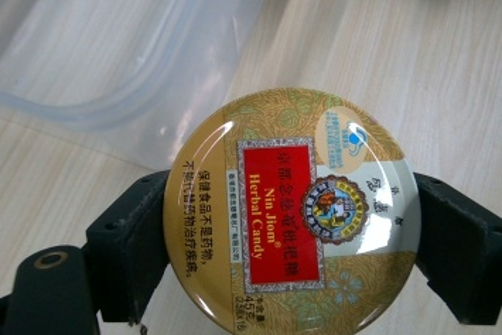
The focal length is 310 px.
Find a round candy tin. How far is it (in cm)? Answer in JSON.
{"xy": [290, 209], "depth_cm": 7.8}
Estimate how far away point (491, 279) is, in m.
0.066
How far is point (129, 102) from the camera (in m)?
0.221
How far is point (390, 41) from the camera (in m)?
0.228
